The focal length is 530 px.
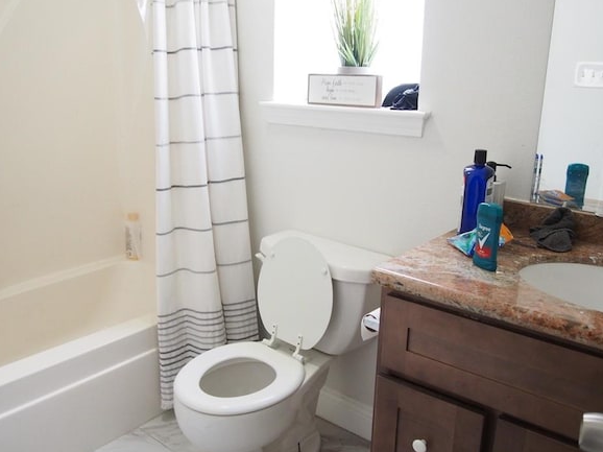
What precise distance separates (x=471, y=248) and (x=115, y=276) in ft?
6.29

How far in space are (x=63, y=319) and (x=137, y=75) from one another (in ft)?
3.80

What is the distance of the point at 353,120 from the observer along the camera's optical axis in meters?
1.79

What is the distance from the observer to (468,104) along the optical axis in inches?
60.8

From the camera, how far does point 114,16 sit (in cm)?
248

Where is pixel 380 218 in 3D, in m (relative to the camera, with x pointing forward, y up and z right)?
(1.81, 0.02, 0.27)

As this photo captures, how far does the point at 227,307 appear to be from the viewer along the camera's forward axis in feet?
7.04

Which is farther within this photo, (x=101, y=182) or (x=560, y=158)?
(x=101, y=182)

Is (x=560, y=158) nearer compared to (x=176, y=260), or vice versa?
(x=560, y=158)

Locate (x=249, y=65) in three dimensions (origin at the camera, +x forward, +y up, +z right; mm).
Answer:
(2063, 621, -199)

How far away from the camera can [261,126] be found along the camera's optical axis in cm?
209

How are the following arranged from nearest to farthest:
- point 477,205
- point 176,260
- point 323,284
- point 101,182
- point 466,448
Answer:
point 466,448
point 477,205
point 323,284
point 176,260
point 101,182

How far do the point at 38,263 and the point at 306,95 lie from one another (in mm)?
1417

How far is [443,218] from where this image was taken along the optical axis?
1.67 metres

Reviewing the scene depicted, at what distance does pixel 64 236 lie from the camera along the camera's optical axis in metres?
2.49

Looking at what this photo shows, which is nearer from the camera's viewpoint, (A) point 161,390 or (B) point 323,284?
(B) point 323,284

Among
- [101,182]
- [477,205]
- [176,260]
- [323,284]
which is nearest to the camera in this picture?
[477,205]

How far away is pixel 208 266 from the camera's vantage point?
2021 millimetres

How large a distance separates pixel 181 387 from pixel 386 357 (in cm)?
69

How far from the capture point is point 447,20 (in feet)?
5.08

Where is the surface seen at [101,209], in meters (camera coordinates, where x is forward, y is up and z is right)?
(2.62, 0.08, -0.98)

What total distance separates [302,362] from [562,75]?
3.79ft

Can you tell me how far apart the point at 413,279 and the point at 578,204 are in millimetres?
594
